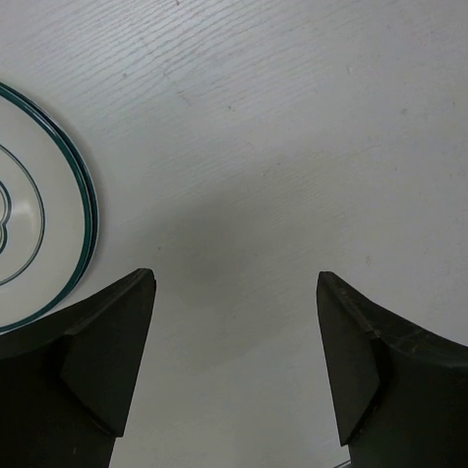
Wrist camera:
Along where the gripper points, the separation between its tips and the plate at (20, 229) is 9cm.
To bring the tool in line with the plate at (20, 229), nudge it left.
